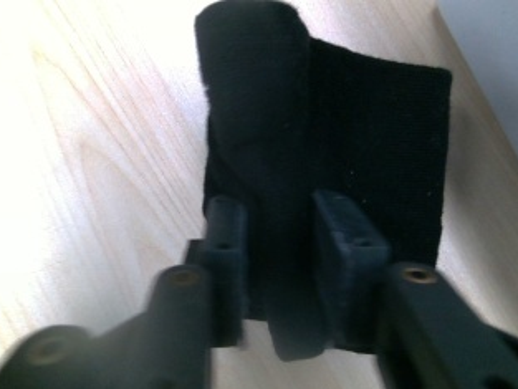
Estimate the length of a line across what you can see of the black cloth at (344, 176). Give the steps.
Physical span ~ 7.1 cm
Opposite edges: (206, 183), (444, 172)
Span in the image = sqrt((444 - 206)**2 + (183 - 172)**2) = 238 px
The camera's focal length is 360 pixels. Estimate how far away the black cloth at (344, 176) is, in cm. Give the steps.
Depth = focal length * physical span / span in the image = 360 * 7.1 / 238 = 10.7 cm
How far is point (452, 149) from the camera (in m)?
0.131
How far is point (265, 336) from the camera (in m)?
0.131
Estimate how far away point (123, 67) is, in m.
0.134
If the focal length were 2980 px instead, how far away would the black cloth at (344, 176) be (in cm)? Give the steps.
Depth = focal length * physical span / span in the image = 2980 * 7.1 / 238 = 88.9 cm
